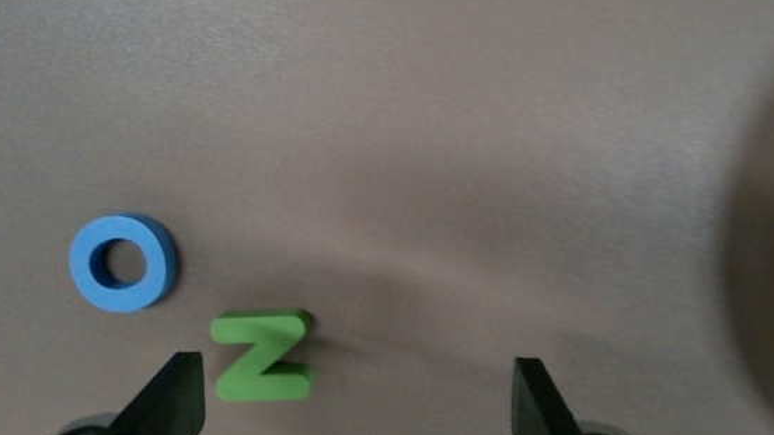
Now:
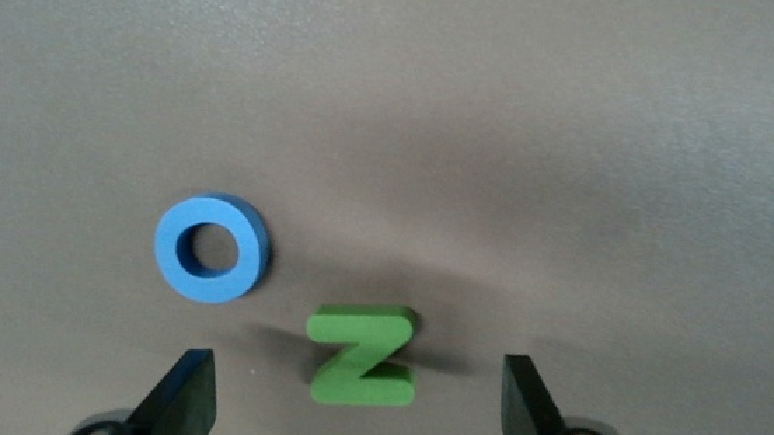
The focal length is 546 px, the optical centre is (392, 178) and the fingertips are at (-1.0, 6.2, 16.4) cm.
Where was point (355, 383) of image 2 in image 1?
[255, 380]
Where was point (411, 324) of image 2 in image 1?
[304, 324]
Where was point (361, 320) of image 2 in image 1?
[259, 322]
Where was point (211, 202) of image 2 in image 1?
[122, 220]
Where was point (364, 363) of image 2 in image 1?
[262, 361]
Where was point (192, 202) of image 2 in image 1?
[105, 220]
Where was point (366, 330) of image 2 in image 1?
[264, 331]
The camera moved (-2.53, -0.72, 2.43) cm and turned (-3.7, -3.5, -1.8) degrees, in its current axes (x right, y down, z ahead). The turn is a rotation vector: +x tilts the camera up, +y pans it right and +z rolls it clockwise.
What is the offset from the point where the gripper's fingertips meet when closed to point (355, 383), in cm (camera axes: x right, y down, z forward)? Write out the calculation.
Same point in image 1: (255, 380)
Lens distortion: small
With the camera's turn undone = (255, 380) rotated by (3.7, 3.5, 1.8) degrees = (287, 335)
Disparity in x = 287 - 355 = -68 px
Pixels from centre = 287 - 392 = -105 px
Depth = (focal length * move right - pixels from centre * move ahead) / disparity = (546 * (-2.53) - (-105) * 2.43) / (-68) = (-1381.38 - (-255.15)) / (-68) = -1126.23 / (-68) = 16.6 cm
Right of the camera = (x - centre x) * depth / focal length = (355 - 392) * 16.6 / 546 = -1.1 cm
Down from the camera = (y - centre y) * depth / focal length = (383 - 178) * 16.6 / 546 = 6.2 cm
From the fingertips = (right, down, depth) - fingertips = (-1.1, 6.2, 16.6) - (-1.0, 6.2, 16.4) = (-0.1, 0.0, 0.2) cm
Between the fingers? yes
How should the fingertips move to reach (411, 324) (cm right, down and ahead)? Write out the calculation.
Same point in image 1: (304, 324)
Lens distortion: small
With the camera's turn undone = (304, 324) rotated by (3.7, 3.5, 1.8) degrees = (335, 284)
Disparity in x = 335 - 411 = -76 px
Pixels from centre = 335 - 392 = -57 px
Depth = (focal length * move right - pixels from centre * move ahead) / disparity = (546 * (-2.53) - (-57) * 2.43) / (-76) = (-1381.38 - (-138.51)) / (-76) = -1242.87 / (-76) = 16.4 cm
Right of the camera = (x - centre x) * depth / focal length = (411 - 392) * 16.4 / 546 = 0.6 cm
Down from the camera = (y - centre y) * depth / focal length = (324 - 178) * 16.4 / 546 = 4.4 cm
From the fingertips = (right, down, depth) - fingertips = (0.6, 4.4, 16.4) - (-1.0, 6.2, 16.4) = (1.6, -1.8, 0.0) cm
Between the fingers? no
